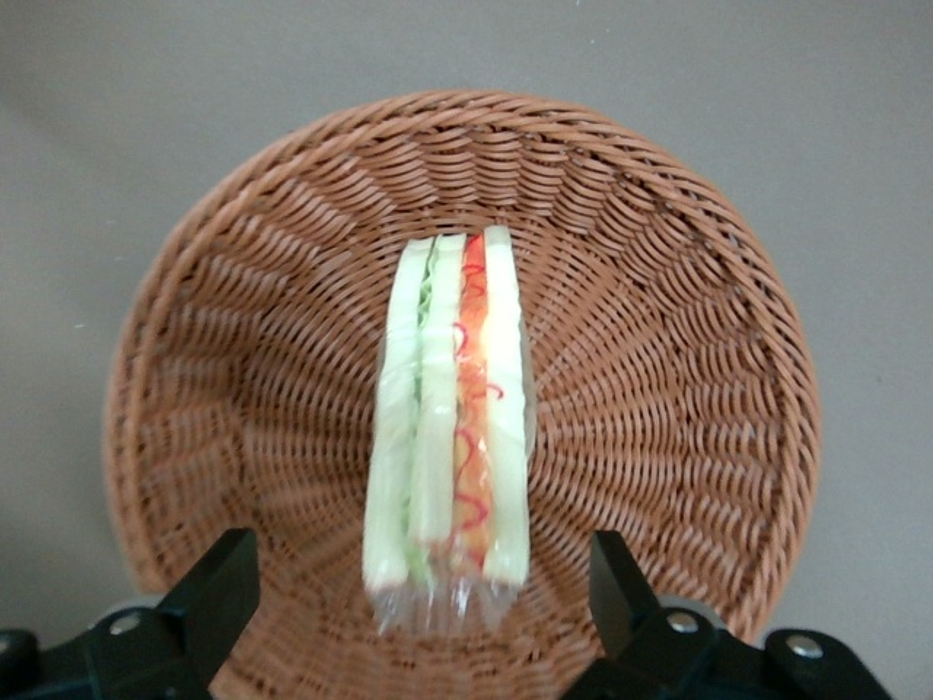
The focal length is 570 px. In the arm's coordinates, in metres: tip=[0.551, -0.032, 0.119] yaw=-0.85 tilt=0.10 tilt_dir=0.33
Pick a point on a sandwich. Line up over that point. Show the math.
Sandwich: pixel (448, 423)
Where the gripper would land: (428, 538)
Error right in the picture ≈ 0.006 m
Error up in the picture ≈ 0.031 m
Picture right, in the arm's axes = (cos(yaw), sin(yaw)) = (cos(-0.85), sin(-0.85)) = (0.660, -0.751)
Picture up, in the arm's axes = (-sin(yaw), cos(yaw)) = (0.751, 0.660)
Move = error right × picture right + error up × picture up = 0.006 × (0.660, -0.751) + 0.031 × (0.751, 0.660) = (0.027, 0.016) m
New position = tip + move = (0.551, -0.032) + (0.027, 0.016) = (0.578, -0.016) m
Distance to move = √(0.027² + 0.016²) = 0.031 m
Lined up to begin with (within 0.02 m)? 0.031 ≥ 0.02, so no
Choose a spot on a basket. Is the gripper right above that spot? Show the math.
Basket: pixel (684, 378)
Where the gripper would land: (428, 538)
Error right in the picture ≈ 0.118 m
Error up in the picture ≈ 0.032 m
Picture right, in the arm's axes = (cos(yaw), sin(yaw)) = (cos(-0.85), sin(-0.85)) = (0.660, -0.751)
Picture up, in the arm's axes = (-sin(yaw), cos(yaw)) = (0.751, 0.660)
Move = error right × picture right + error up × picture up = 0.118 × (0.660, -0.751) + 0.032 × (0.751, 0.660) = (0.102, -0.067) m
New position = tip + move = (0.551, -0.032) + (0.102, -0.067) = (0.653, -0.099) m
Distance to move = √(0.102² + (-0.067)²) = 0.122 m
Lined up (within 0.02 m)? 0.122 ≥ 0.02, so no
